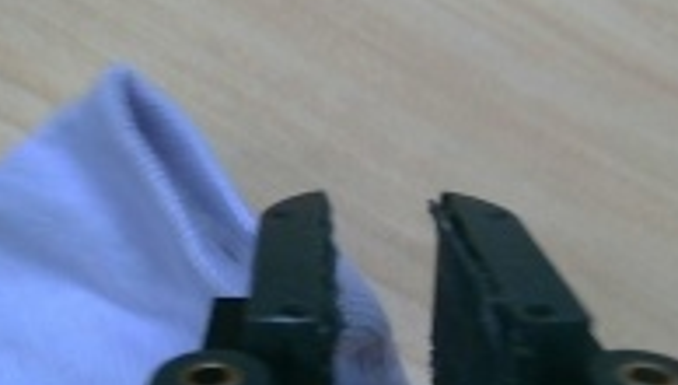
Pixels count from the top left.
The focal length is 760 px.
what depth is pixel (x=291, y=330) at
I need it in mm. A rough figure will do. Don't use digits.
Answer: Seventy-four millimetres.
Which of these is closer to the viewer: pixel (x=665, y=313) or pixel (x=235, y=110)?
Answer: Pixel (x=665, y=313).
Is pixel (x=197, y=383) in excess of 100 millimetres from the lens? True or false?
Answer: False.
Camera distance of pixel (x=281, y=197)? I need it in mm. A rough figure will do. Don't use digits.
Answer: One hundred sixty-eight millimetres.
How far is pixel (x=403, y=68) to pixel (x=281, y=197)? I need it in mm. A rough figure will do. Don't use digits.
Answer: Forty-seven millimetres.
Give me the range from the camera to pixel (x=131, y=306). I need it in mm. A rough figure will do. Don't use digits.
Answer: One hundred fifty millimetres.
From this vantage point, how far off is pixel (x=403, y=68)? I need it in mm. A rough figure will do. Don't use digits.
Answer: One hundred eighty-seven millimetres.
